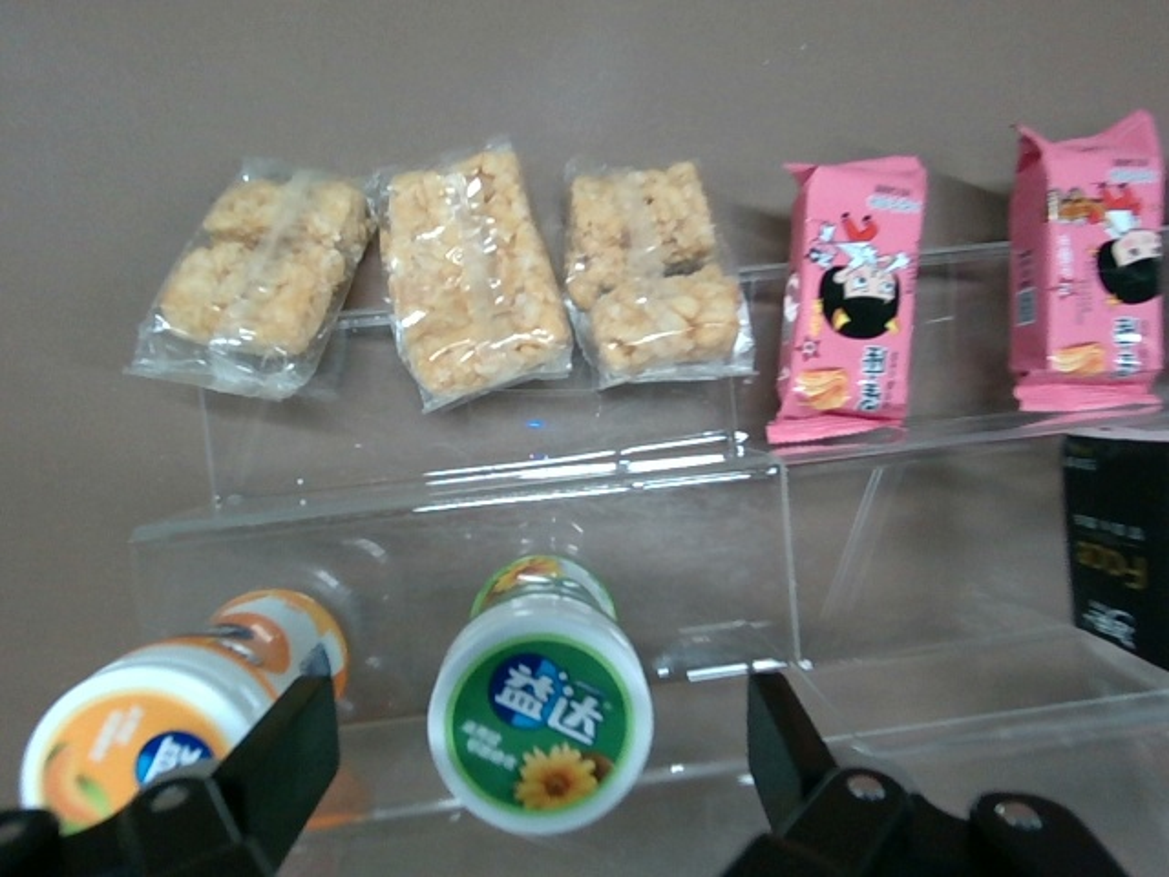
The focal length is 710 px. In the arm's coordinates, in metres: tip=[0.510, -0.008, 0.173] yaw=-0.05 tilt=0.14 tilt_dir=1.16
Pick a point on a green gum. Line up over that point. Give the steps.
Green gum: at (543, 713)
Where the gripper would land: (549, 661)
Error right in the picture ~ -0.001 m
Error up in the picture ~ -0.013 m
Picture right, in the arm's axes = (cos(yaw), sin(yaw)) = (cos(-0.05), sin(-0.05)) = (0.999, -0.050)
Picture up, in the arm's axes = (-sin(yaw), cos(yaw)) = (0.050, 0.999)
Move = error right * picture right + error up * picture up = -0.001 * (0.999, -0.050) + (-0.013) * (0.050, 0.999) = (-0.002, -0.013) m
New position = tip + move = (0.510, -0.008) + (-0.002, -0.013) = (0.508, -0.021) m
Length of the move = sqrt((-0.002)**2 + (-0.013)**2) = 0.013 m
Lined up before the move (within 0.02 m)? 0.013 < 0.02, so yes
